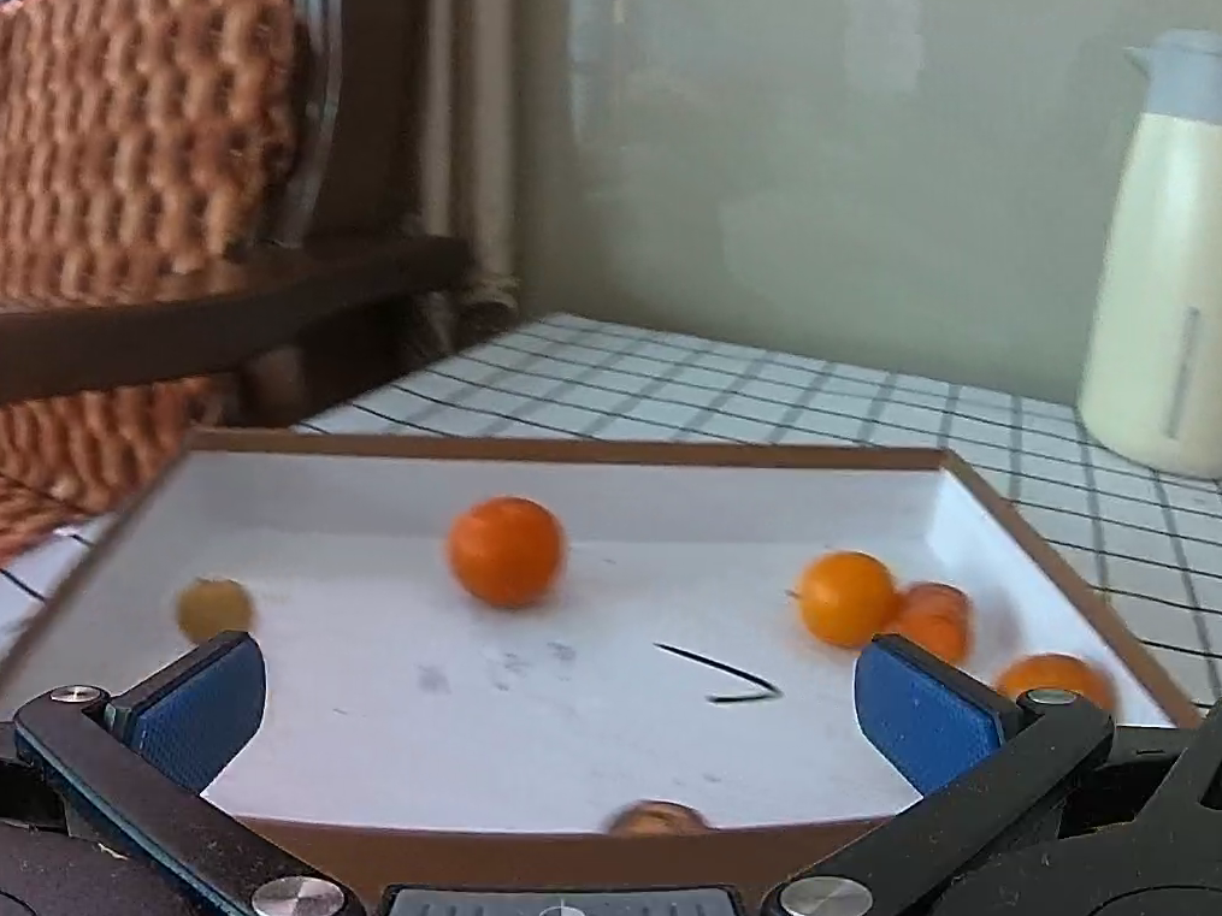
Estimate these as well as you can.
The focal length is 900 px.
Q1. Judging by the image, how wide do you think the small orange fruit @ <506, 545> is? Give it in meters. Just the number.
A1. 0.040

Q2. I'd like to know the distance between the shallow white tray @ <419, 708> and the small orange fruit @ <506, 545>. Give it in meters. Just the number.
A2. 0.069

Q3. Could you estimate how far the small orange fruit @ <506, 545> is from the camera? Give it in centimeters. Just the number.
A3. 31.7

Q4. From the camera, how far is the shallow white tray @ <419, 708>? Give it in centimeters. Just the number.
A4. 27.3

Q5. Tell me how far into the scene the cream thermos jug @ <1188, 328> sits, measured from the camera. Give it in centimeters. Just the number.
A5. 43.4

